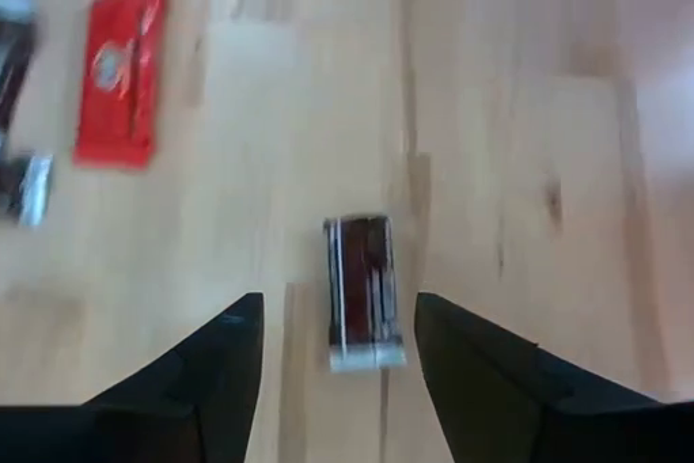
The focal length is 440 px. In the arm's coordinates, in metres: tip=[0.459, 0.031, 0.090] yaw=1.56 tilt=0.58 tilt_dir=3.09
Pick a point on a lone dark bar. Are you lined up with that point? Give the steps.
Lone dark bar: at (364, 288)
Where the gripper would land: (328, 327)
Offset right in the picture ≈ 0.016 m
Offset up in the picture ≈ 0.016 m
Picture right, in the arm's axes = (cos(yaw), sin(yaw)) = (cos(1.56), sin(1.56)) = (0.011, 1.000)
Picture up, in the arm's axes = (-sin(yaw), cos(yaw)) = (-1.000, 0.011)
Move = offset right * picture right + offset up * picture up = 0.016 * (0.011, 1.000) + 0.016 * (-1.000, 0.011) = (-0.016, 0.016) m
New position = tip + move = (0.459, 0.031) + (-0.016, 0.016) = (0.443, 0.047) m
Distance to move = sqrt((-0.016)^2 + 0.016^2) = 0.023 m
Lined up (within 0.02 m)? 0.023 >= 0.02, so no
